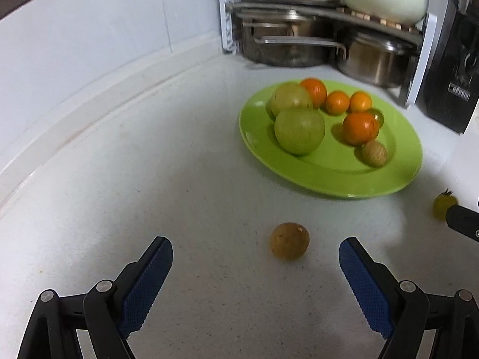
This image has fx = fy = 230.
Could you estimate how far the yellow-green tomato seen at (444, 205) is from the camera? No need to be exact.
16 cm
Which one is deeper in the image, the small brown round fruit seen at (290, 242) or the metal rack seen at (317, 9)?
the metal rack
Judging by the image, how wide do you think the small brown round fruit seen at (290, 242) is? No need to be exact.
3 cm
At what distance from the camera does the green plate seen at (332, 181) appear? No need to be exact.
19 cm
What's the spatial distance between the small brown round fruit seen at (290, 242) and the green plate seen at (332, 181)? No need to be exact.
7 cm
